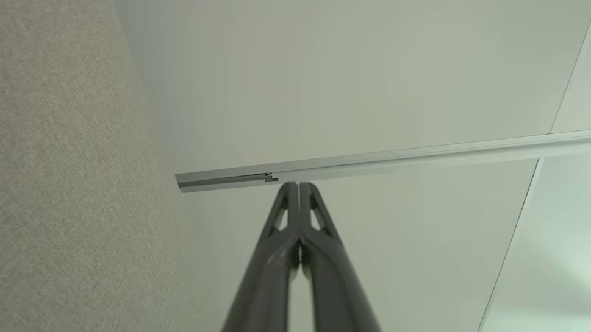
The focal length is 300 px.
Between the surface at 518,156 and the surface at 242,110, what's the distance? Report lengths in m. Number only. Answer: 0.668
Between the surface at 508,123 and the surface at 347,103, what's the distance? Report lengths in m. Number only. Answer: 0.384
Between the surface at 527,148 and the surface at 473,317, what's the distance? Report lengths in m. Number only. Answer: 0.696
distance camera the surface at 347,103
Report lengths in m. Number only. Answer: 0.673
